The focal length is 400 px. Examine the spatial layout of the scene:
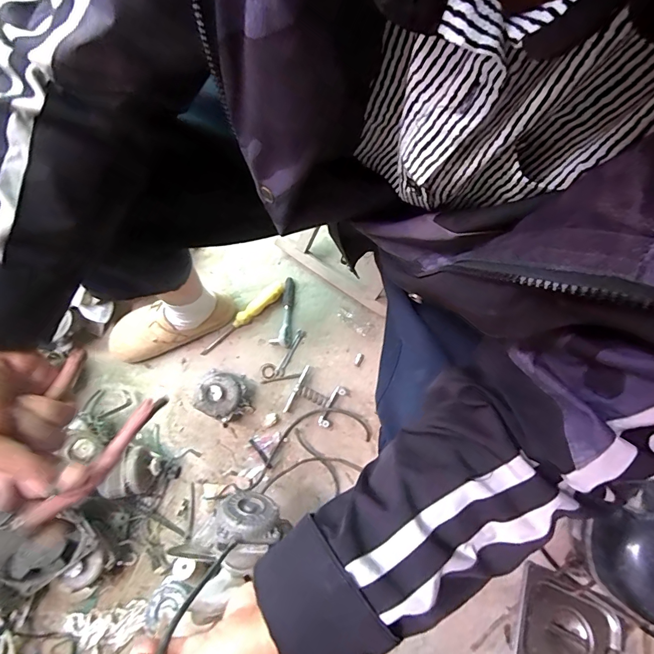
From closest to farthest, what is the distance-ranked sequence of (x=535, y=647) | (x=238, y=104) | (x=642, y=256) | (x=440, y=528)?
(x=642, y=256) → (x=238, y=104) → (x=440, y=528) → (x=535, y=647)

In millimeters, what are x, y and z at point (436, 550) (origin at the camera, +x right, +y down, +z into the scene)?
(60, 122, 218)

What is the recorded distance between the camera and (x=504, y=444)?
235mm

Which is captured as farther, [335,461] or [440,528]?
[335,461]

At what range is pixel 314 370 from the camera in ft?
2.563

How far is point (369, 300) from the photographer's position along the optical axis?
0.784 meters

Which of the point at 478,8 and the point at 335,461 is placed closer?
the point at 478,8

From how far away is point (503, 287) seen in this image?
18.7 cm

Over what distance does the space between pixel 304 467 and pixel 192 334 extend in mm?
331

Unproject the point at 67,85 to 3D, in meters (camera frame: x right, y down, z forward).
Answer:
(-0.162, -0.150, 0.248)

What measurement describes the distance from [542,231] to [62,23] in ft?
0.917

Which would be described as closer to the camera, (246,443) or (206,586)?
(206,586)

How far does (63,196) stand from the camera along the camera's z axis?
290mm

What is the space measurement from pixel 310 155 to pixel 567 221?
0.124 meters

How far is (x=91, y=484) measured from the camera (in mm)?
306

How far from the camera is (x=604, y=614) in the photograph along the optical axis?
0.650m

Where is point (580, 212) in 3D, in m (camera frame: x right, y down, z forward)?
(0.097, -0.044, 0.152)

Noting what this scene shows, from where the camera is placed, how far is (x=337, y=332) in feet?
2.631

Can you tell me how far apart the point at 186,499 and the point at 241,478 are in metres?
0.108

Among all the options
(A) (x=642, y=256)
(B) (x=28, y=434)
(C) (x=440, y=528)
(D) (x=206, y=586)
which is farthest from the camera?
(D) (x=206, y=586)

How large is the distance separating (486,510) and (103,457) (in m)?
0.283

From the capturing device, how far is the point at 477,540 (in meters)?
0.231

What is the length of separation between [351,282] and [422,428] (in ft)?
1.811
